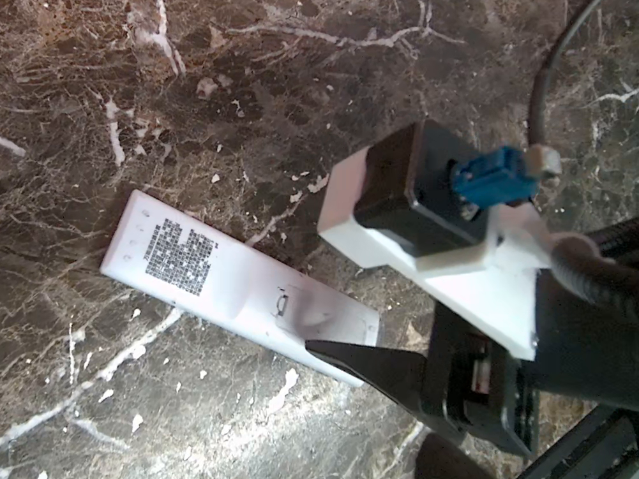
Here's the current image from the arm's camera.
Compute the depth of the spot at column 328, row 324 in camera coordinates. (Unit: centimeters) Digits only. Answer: 28.3
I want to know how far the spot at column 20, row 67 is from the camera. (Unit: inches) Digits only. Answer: 8.3
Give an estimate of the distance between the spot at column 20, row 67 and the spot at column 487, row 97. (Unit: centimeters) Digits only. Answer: 38.3
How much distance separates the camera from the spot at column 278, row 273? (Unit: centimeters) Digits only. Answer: 27.1
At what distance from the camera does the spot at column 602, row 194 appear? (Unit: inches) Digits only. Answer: 19.6
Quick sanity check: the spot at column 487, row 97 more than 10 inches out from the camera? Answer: Yes.
